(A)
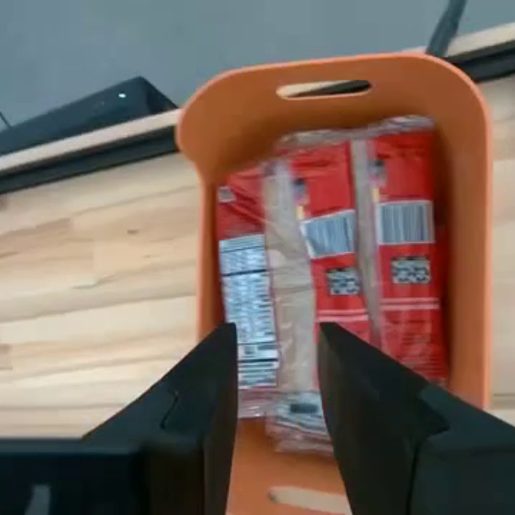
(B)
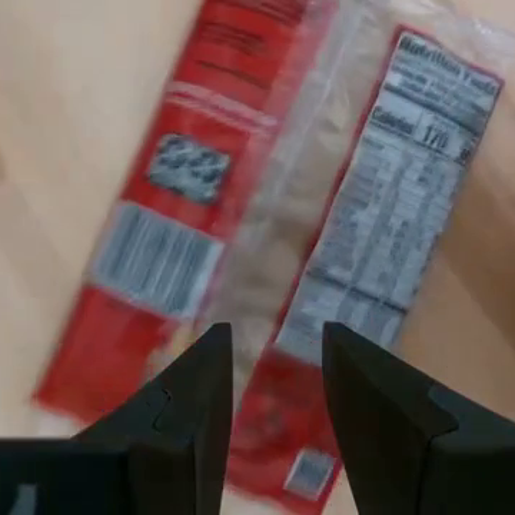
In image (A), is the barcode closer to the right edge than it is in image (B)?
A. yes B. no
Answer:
A.
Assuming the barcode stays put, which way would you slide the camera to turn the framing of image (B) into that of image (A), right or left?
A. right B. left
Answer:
B.
